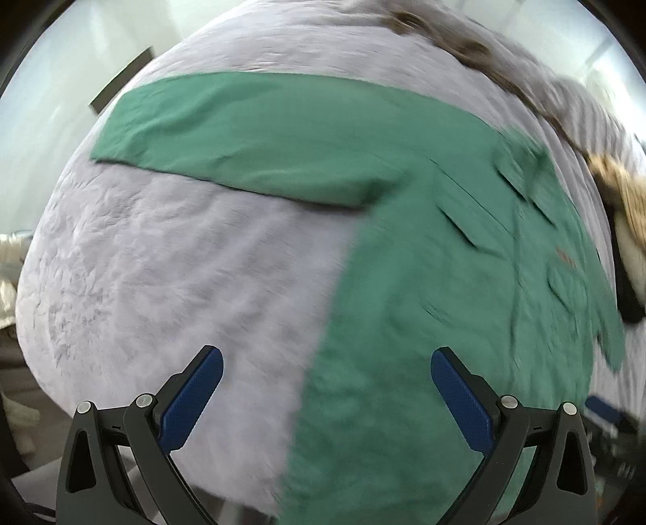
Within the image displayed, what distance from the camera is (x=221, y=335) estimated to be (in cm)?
19.7

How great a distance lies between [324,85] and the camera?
0.27 m

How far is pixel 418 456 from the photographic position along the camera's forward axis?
168mm

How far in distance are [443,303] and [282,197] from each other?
7.14 inches

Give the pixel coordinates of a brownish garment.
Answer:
(464, 45)

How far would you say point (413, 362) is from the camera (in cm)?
18.9

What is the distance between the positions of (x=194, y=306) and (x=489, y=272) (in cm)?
30.0

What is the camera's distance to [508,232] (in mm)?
248

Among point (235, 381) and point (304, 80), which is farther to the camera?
point (304, 80)

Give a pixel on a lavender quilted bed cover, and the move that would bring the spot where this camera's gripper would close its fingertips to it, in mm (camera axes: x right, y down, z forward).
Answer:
[182,263], offset (-133, -45, 78)

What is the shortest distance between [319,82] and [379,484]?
1.539ft

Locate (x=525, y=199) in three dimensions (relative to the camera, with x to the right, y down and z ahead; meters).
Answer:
(0.303, -0.112, 0.271)

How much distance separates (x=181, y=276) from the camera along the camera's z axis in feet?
0.67

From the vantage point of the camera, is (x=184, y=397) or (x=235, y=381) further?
(x=235, y=381)

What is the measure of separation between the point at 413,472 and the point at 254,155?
0.35 m

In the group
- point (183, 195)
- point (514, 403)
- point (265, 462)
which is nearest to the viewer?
point (514, 403)

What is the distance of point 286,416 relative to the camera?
0.18 m

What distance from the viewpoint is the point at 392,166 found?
22.9 centimetres

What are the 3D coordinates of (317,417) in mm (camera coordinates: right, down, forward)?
(-5, 118, 181)
